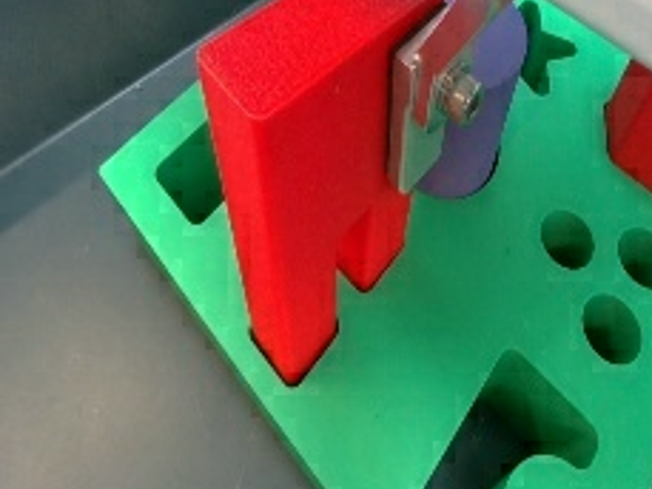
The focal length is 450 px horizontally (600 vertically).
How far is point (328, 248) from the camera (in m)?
0.138
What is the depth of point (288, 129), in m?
0.099
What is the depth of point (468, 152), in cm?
17.4
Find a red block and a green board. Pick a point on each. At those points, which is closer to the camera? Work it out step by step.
Red block: at (297, 92), depth ≈ 9.7 cm
Green board: at (562, 297), depth ≈ 17.3 cm
Compare the depths: 9.7 < 17.3
Closer: red block
